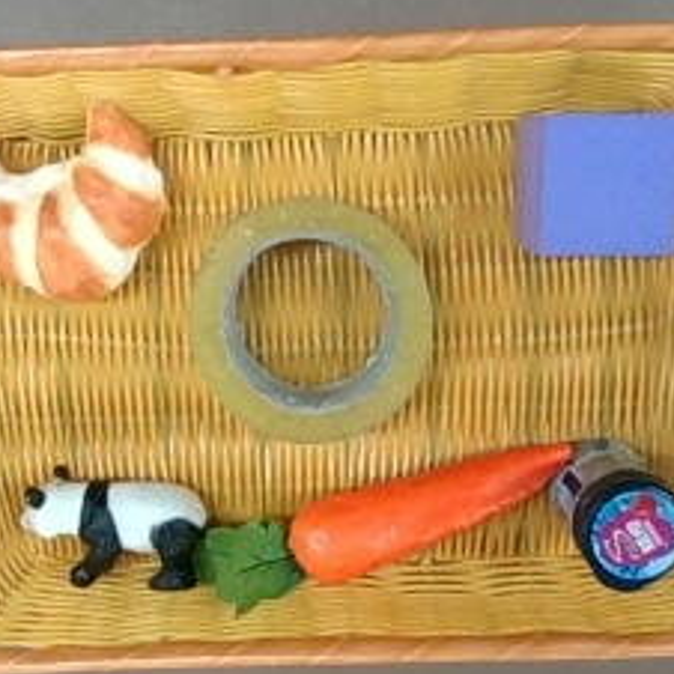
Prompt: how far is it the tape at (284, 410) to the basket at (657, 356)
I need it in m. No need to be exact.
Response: 0.19

